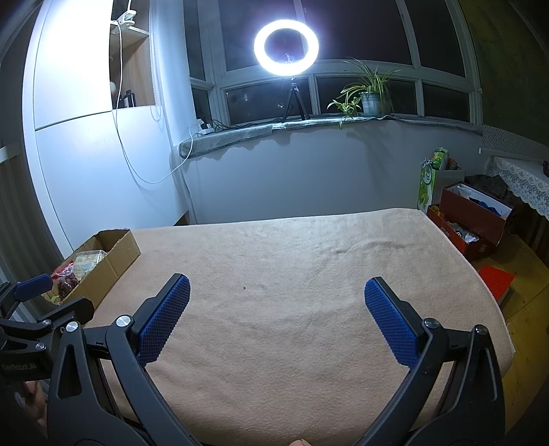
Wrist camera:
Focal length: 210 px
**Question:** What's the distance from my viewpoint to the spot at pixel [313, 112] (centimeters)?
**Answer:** Estimated at 141.4 cm.

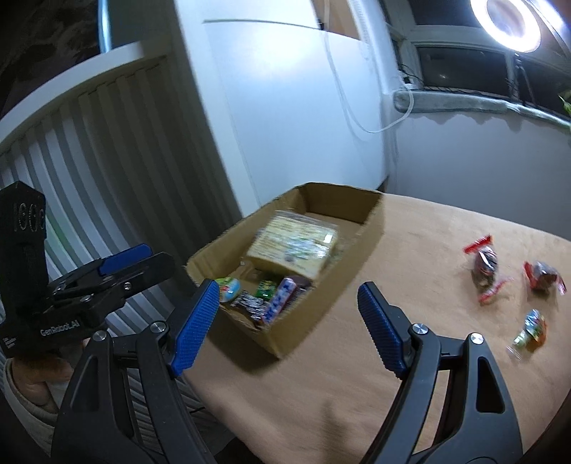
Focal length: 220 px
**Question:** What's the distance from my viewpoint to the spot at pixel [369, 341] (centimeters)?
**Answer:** Estimated at 18.8 cm.

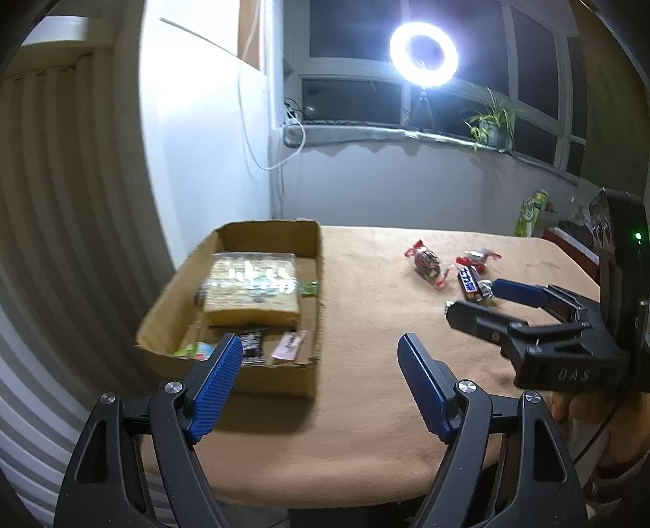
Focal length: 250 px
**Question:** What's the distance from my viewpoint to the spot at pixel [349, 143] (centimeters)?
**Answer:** Estimated at 77.3 cm.

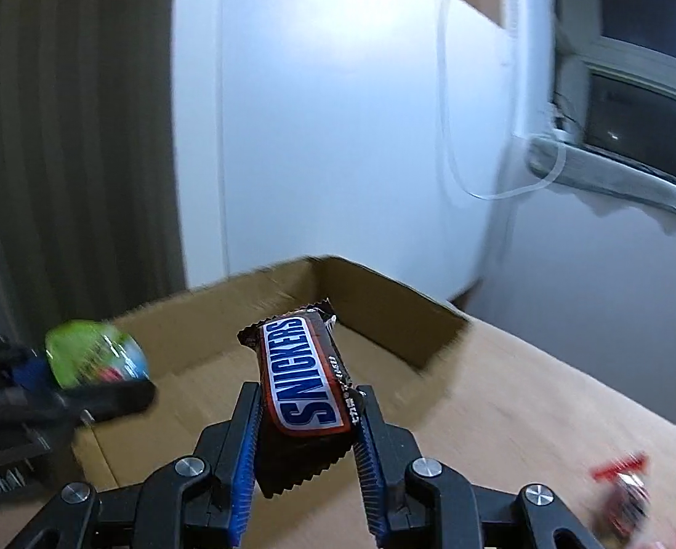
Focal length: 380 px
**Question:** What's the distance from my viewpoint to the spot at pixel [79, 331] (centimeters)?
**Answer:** Estimated at 14.0 cm.

